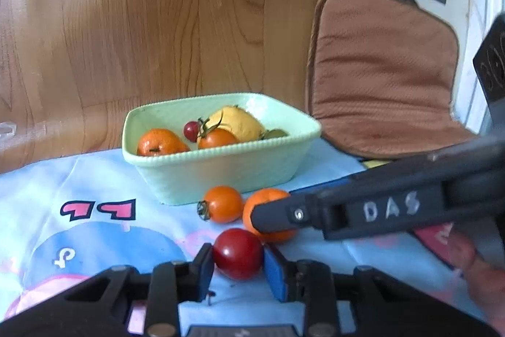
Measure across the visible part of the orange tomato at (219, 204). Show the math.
Real span: about 2.8 cm
Endpoints: (218, 223), (222, 185)
Span in pixels = sqrt((222 - 218)^2 + (223 - 185)^2) = 38 px
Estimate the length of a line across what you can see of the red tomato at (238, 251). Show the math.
Real span: about 2.9 cm
Endpoints: (238, 228), (238, 281)
Span in pixels = 281 - 228 = 53 px
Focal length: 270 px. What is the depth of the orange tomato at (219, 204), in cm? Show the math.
Depth = focal length * real span / span in pixels = 270 * 2.8 / 38 = 19.9 cm
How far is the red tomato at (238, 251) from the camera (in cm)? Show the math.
Depth = focal length * real span / span in pixels = 270 * 2.9 / 53 = 14.8 cm
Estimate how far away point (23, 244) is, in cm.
17.3
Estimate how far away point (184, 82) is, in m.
0.353
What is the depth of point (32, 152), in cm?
31.0
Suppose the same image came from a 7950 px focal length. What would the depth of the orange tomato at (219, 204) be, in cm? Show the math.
Depth = focal length * real span / span in pixels = 7950 * 2.8 / 38 = 585.8 cm
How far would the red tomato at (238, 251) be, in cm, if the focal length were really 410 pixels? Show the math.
Depth = focal length * real span / span in pixels = 410 * 2.9 / 53 = 22.4 cm
